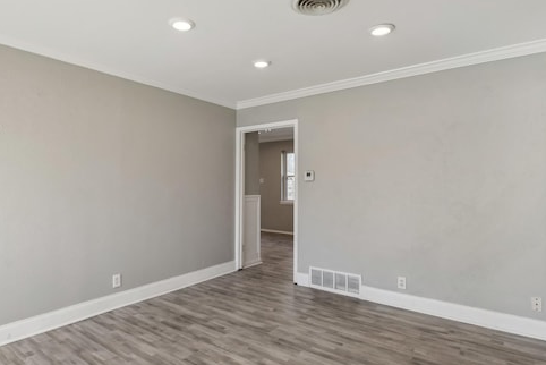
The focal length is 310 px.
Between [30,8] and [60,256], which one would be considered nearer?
[30,8]

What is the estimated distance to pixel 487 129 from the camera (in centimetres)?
320

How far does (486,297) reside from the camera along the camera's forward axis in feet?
10.4

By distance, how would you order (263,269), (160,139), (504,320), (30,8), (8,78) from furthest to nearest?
(263,269) > (160,139) > (504,320) > (8,78) > (30,8)

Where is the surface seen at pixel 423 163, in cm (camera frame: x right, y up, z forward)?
(156, 20, 350)

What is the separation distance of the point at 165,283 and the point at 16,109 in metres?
2.43

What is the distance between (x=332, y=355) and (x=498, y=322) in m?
1.72

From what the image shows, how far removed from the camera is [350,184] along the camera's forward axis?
392cm

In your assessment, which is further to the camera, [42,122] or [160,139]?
[160,139]

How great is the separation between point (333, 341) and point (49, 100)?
11.0 ft

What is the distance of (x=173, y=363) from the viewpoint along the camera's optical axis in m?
2.30

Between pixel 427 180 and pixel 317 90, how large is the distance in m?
1.69

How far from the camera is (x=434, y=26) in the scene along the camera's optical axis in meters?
2.61

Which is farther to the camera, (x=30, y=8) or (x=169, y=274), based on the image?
(x=169, y=274)

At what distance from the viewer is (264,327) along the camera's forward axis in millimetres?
2980

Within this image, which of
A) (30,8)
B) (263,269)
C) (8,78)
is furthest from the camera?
(263,269)

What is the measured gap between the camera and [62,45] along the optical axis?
8.73 feet

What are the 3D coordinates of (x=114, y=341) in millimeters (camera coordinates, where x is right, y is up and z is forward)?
(-1361, -1365, 2555)

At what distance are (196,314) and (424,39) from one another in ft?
11.0

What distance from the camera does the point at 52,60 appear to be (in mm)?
2754

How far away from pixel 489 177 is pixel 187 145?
131 inches

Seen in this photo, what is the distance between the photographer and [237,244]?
4.89m

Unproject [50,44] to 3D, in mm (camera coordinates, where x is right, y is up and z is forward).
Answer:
(-1988, 1227, 2621)
